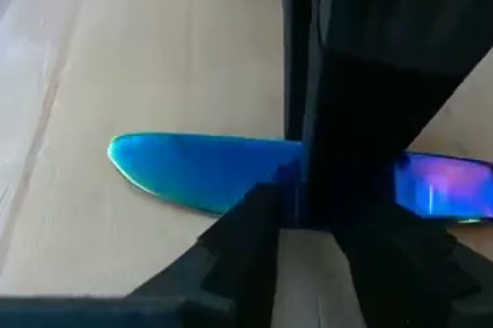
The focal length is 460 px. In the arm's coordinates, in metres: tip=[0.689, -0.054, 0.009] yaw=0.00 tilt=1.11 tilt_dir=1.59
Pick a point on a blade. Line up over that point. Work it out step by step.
Blade: at (200, 170)
Where the gripper would land: (312, 203)
Error right in the picture ≈ -0.028 m
Error up in the picture ≈ 0.011 m
Picture right, in the arm's axes = (cos(yaw), sin(yaw)) = (cos(0.00), sin(0.00)) = (1.000, 0.000)
Picture up, in the arm's axes = (-sin(yaw), cos(yaw)) = (0.000, 1.000)
Move = error right * picture right + error up * picture up = -0.028 * (1.000, 0.000) + 0.011 * (0.000, 1.000) = (-0.028, 0.011) m
Goal = tip + move = (0.689, -0.054) + (-0.028, 0.011) = (0.661, -0.043) m
Distance to move = sqrt((-0.028)^2 + 0.011^2) = 0.030 m
Lined up before the move (within 0.02 m)? 0.030 >= 0.02, so no
